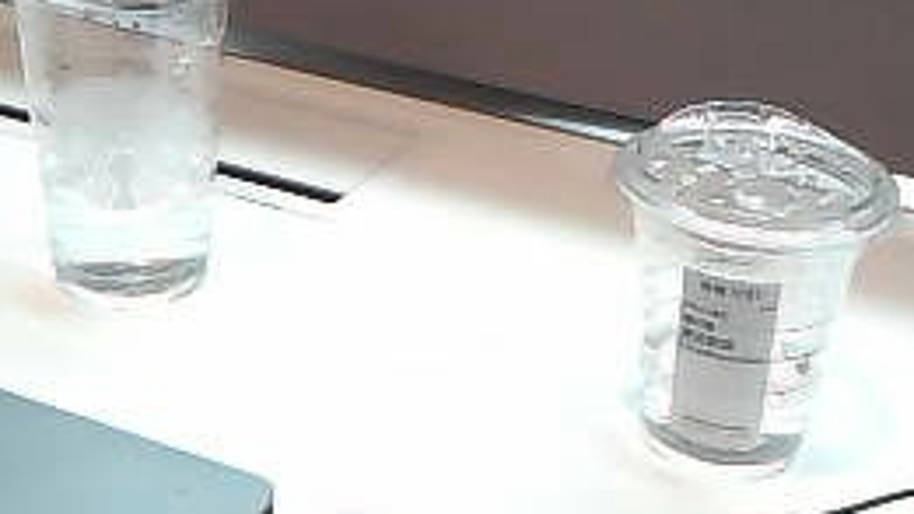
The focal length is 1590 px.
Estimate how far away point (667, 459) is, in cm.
56.7
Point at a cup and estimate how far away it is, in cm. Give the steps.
Pixel: (761, 208)
Edge pixels: (652, 436), (786, 113)
Span in pixels = sqrt((786 - 652)^2 + (436 - 113)^2) = 350 px
True span ≈ 12.4 cm
Distance = focal length * true span / span in pixels = 1590 * 12.4 / 350 = 56.3 cm
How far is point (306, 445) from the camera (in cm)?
56.5
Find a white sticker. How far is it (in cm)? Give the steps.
Pixel: (723, 347)
Edge pixels: (678, 346), (769, 357)
Span in pixels = sqrt((769 - 678)^2 + (357 - 346)^2) = 92 px
True span ≈ 3.0 cm
Distance = focal length * true span / span in pixels = 1590 * 3.0 / 92 = 51.8 cm
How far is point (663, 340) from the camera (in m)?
0.546
